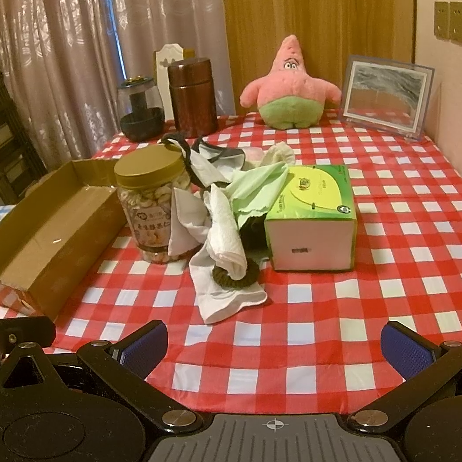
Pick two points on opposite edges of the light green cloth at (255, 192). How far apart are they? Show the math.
True size ≈ 7.2 cm
Endpoints: (230, 202), (286, 180)
Size in the image = √((286 − 230)² + (202 − 180)²) = 60 px
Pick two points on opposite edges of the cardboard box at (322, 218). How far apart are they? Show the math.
True size ≈ 9.5 cm
Endpoints: (265, 218), (356, 218)
Size in the image = 356 − 265 = 91 px
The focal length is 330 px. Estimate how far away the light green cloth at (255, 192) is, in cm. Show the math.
Depth = focal length × true size ÷ size in the image = 330 × 7.2 ÷ 60 = 39.6 cm
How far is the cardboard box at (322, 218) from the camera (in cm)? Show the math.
Depth = focal length × true size ÷ size in the image = 330 × 9.5 ÷ 91 = 34.5 cm
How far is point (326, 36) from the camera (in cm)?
72.4
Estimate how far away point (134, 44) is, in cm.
144.5
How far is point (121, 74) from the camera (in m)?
1.553
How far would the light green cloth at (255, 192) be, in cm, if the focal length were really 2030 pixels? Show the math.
Depth = focal length × true size ÷ size in the image = 2030 × 7.2 ÷ 60 = 243.6 cm
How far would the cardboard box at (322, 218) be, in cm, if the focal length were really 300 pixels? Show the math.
Depth = focal length × true size ÷ size in the image = 300 × 9.5 ÷ 91 = 31.3 cm
